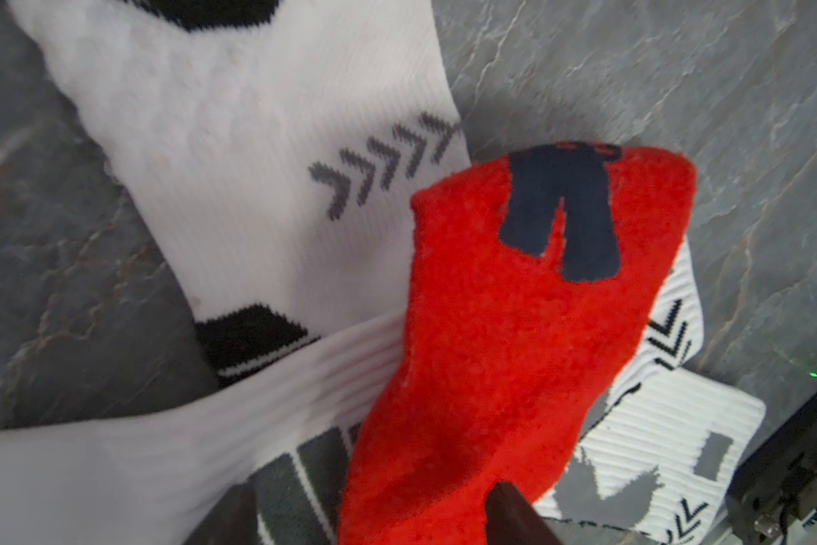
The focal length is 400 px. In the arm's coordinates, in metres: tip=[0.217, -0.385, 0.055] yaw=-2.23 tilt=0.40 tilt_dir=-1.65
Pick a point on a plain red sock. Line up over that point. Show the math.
Plain red sock: pixel (498, 362)
Going straight down, the gripper lands at: (363, 504)
Error right in the image ≈ 0.035 m
Error up in the image ≈ 0.031 m
Image right, in the arm's axes = (cos(yaw), sin(yaw)) = (cos(-2.23), sin(-2.23)) = (-0.612, -0.790)
Image up, in the arm's axes = (-sin(yaw), cos(yaw)) = (0.790, -0.612)
Move = error right · image right + error up · image up = 0.035 · (-0.612, -0.790) + 0.031 · (0.790, -0.612) = (0.003, -0.047) m
Goal = tip + move = (0.217, -0.385) + (0.003, -0.047) = (0.220, -0.432) m
Length of the move = √(0.003² + (-0.047)²) = 0.047 m
Lined up already (within 0.02 m)? 0.047 ≥ 0.02, so no
